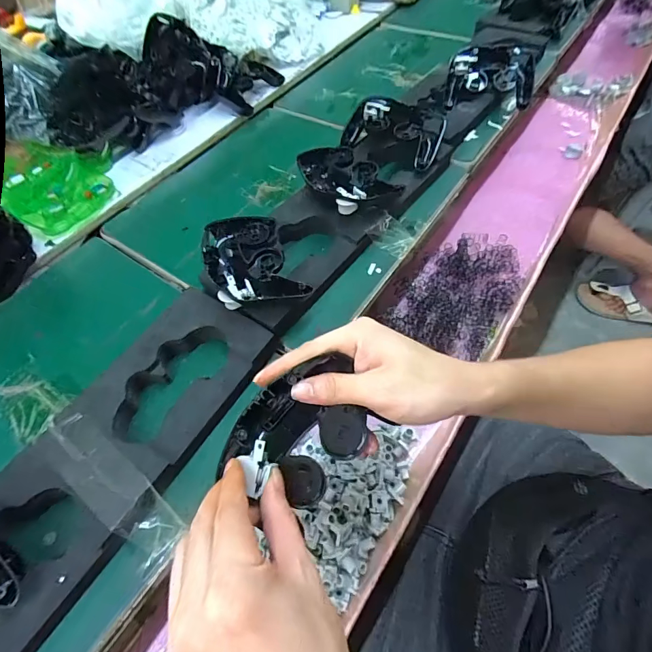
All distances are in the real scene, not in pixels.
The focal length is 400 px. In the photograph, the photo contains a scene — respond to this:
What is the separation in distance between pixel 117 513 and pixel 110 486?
0.024 metres

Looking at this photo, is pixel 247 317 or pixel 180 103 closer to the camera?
pixel 247 317

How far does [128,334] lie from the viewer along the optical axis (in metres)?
0.473

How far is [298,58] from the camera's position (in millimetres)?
806

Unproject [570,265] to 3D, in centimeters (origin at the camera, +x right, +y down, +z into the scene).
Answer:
(78.2, -20.1, 132.6)

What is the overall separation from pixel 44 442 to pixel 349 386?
30.0 cm

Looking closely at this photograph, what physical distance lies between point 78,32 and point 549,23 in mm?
919

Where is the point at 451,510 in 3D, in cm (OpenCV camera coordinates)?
(14.9, 22.0, 50.2)

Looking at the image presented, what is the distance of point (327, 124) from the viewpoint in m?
0.696

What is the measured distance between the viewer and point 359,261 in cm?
49.9

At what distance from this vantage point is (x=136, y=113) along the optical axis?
0.629 meters

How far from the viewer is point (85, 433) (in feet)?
1.195

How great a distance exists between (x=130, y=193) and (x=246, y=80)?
1.075ft

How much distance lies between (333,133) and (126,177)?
35.8cm

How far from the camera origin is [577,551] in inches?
15.19

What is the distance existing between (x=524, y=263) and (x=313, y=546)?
488 millimetres

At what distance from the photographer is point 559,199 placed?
2.275 ft

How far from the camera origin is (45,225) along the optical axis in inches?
21.58

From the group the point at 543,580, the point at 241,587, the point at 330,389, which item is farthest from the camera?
the point at 543,580

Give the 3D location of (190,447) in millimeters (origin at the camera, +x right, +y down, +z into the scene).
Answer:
(-130, 114, 374)

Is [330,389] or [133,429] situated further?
[133,429]

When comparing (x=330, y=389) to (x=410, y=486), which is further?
(x=410, y=486)

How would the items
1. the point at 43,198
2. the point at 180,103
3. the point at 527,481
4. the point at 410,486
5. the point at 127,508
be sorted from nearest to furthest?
the point at 127,508 → the point at 410,486 → the point at 527,481 → the point at 43,198 → the point at 180,103
